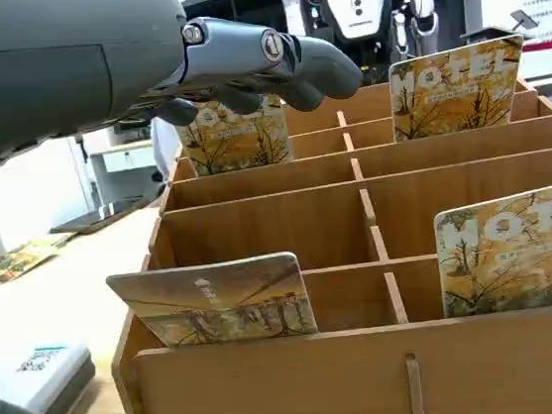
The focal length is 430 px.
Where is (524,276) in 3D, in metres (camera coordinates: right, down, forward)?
(0.076, 0.021, 0.135)

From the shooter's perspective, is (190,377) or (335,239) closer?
(190,377)

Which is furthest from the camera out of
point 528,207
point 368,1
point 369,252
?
point 368,1

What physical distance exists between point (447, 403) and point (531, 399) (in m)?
0.026

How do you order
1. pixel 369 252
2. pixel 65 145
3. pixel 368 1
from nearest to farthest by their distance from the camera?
1. pixel 369 252
2. pixel 65 145
3. pixel 368 1

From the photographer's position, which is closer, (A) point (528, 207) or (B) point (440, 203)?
(A) point (528, 207)

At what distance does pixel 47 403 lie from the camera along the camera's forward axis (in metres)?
0.208

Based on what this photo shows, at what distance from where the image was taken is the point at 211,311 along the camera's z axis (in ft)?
0.422

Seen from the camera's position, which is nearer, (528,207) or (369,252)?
(528,207)

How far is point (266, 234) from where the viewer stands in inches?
8.23

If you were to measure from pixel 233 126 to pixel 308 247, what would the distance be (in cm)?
7.0

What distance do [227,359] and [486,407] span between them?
0.086 meters

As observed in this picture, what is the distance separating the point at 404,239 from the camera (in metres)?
0.205

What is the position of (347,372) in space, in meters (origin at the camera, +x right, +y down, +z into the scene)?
(0.023, 0.055, 0.142)

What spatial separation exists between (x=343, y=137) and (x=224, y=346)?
0.139m

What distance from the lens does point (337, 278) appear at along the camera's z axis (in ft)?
0.529

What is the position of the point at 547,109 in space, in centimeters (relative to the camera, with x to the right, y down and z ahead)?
(13.4, -4.8, 21.8)

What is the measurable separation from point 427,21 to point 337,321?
203.9 centimetres

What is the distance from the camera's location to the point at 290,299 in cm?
12.6

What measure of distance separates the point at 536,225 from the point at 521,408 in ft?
0.210

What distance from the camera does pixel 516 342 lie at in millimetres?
136

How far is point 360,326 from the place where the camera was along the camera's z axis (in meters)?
0.166

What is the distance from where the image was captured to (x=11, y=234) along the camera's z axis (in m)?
0.547
